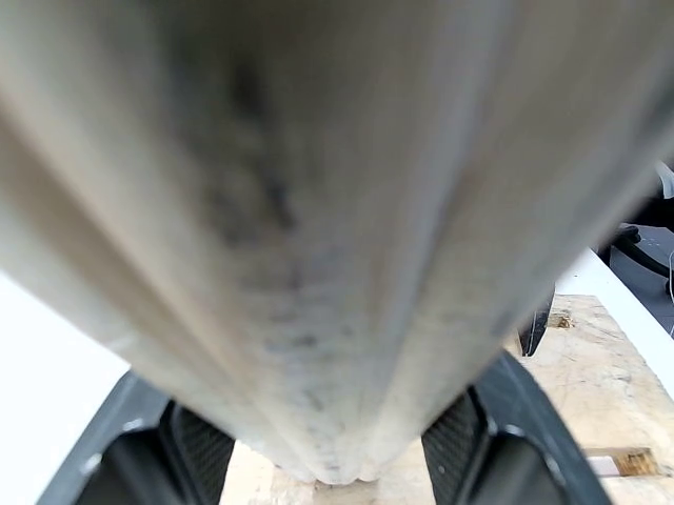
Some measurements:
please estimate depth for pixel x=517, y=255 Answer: It's roughly 4.1 cm from the lens.
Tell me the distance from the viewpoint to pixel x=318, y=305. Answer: Around 4.3 cm.
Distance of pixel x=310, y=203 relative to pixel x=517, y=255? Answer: About 2.7 cm, straight-line.
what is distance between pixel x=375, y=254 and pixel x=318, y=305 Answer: About 1.1 cm, straight-line.
